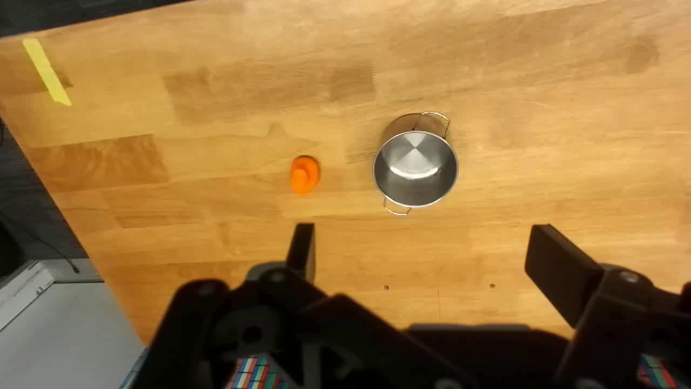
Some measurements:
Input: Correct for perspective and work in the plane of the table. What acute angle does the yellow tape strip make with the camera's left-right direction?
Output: 81 deg.
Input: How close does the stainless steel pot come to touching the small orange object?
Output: 0.080 m.
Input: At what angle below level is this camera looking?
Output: 58 deg.
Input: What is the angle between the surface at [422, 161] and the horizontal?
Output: 4 deg.
